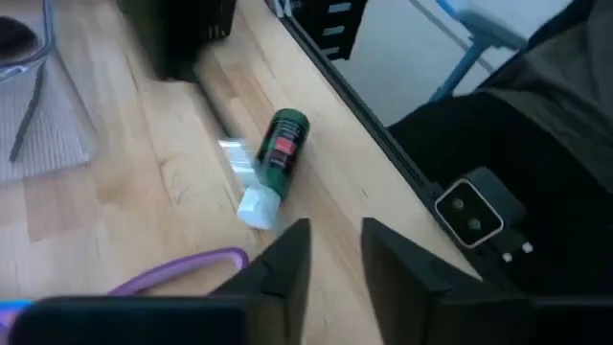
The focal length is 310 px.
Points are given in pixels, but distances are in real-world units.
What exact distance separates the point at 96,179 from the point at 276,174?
0.14 m

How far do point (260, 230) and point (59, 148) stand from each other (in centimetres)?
17.1

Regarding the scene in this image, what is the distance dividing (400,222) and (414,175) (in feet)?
0.17

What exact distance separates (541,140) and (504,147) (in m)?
0.07

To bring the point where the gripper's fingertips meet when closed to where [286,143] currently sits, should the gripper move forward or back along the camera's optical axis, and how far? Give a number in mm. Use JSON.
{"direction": "forward", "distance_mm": 127}

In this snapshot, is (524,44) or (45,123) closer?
(45,123)

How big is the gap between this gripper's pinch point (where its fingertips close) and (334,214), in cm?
13.7

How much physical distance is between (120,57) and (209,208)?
7.61 inches

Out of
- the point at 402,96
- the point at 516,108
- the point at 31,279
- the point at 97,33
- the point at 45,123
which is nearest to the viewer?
the point at 31,279

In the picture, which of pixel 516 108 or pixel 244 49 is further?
pixel 516 108

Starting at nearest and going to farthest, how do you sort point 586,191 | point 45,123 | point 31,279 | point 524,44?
point 31,279 < point 45,123 < point 586,191 < point 524,44

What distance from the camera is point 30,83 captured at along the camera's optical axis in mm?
268

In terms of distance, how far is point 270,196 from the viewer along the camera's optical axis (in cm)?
21.5

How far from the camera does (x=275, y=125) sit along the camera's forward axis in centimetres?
24.8

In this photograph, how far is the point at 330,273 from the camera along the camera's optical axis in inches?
8.64

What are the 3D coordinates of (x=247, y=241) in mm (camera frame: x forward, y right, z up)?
(224, -44, -47)

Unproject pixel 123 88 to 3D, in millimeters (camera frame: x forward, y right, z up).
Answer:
(283, -172, 80)

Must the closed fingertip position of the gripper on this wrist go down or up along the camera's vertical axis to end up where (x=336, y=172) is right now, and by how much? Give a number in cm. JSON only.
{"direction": "up", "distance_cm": 2.2}

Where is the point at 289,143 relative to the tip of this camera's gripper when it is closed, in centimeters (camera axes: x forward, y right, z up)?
(12.8, -2.5, 4.4)

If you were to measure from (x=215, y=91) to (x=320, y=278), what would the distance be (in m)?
0.20

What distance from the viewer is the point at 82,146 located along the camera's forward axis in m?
0.24

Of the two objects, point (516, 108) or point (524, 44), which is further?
point (524, 44)

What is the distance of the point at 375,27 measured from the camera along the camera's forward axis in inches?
73.69

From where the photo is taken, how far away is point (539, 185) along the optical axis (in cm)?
49.7

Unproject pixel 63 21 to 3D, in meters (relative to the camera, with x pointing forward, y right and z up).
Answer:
(0.318, -0.254, 0.159)

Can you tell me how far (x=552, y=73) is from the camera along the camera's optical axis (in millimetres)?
555

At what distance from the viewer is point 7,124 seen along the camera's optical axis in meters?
0.24
